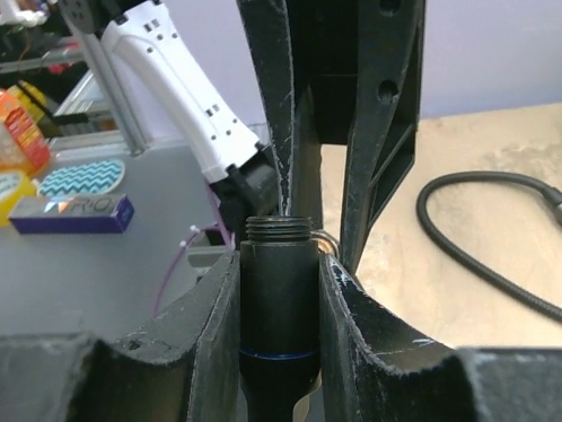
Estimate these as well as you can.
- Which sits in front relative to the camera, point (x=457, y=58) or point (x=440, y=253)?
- Point (x=440, y=253)
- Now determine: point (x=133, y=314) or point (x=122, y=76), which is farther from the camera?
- Point (x=122, y=76)
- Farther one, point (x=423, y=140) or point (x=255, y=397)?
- Point (x=423, y=140)
